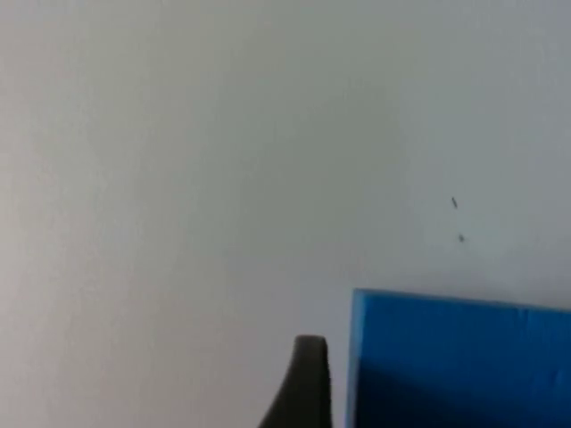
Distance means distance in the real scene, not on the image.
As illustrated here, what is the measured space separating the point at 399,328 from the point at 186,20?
12.0 centimetres

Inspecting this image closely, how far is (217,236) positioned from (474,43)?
0.096 metres

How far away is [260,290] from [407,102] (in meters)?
0.071

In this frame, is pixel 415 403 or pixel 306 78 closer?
pixel 415 403

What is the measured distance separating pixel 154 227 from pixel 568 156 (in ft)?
0.405

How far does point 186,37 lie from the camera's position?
0.174 meters

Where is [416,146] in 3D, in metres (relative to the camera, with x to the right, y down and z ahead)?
(0.039, -0.025, 0.162)

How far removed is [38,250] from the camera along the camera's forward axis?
0.172 m

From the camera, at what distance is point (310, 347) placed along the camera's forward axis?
10.8cm

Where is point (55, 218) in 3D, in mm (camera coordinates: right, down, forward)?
(-72, -3, 172)

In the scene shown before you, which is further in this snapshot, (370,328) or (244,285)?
(244,285)

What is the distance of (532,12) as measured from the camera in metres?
0.162

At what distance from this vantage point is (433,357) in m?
0.110

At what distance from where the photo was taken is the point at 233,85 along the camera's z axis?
0.170m

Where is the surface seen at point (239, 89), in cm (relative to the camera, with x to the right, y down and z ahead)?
(-1.4, -4.4, 17.0)

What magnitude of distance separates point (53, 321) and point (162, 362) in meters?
0.037

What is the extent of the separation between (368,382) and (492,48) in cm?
10.9

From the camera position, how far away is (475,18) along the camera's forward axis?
0.538ft

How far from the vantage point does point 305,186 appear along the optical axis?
164mm

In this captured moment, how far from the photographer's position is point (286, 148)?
0.545ft

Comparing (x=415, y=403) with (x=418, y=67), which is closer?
(x=415, y=403)
